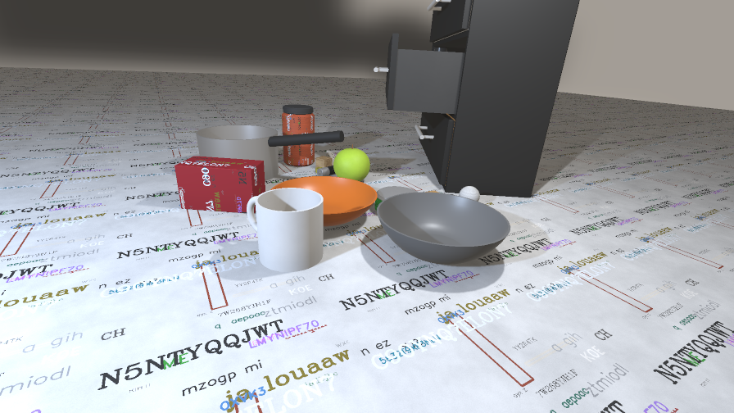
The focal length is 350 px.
the bowl near 442,226 depth estimate - 58 cm
the pot near 255,146 depth estimate - 73 cm
camera depth of the spot at pixel 310,293 - 41 cm
the mug near 288,230 camera distance - 43 cm
depth at the box near 219,183 - 59 cm
camera-nearest of the spot at pixel 302,251 and the spot at pixel 328,170 - the spot at pixel 302,251
the spot at pixel 672,340 depth value - 37 cm
